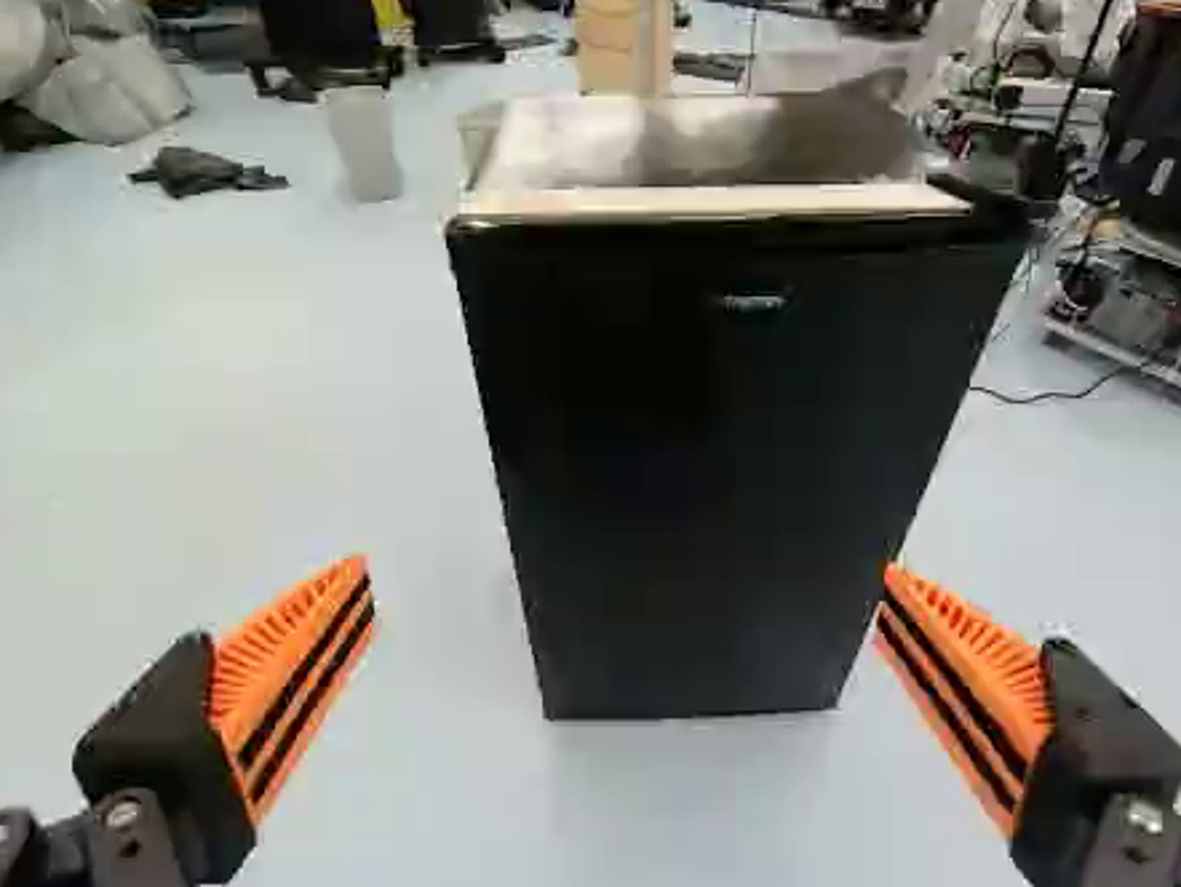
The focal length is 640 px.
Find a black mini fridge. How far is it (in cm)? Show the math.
Position in the image: (728, 436)
Edges: (484, 418), (969, 381)
Span in pixels = √((969 - 484)² + (418 - 381)²) = 486 px
Real span ≈ 45.6 cm
Distance = focal length × real span / span in pixels = 640 × 45.6 / 486 = 60.0 cm
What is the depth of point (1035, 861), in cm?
11.3
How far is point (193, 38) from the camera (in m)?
5.32
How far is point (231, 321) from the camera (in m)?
1.91
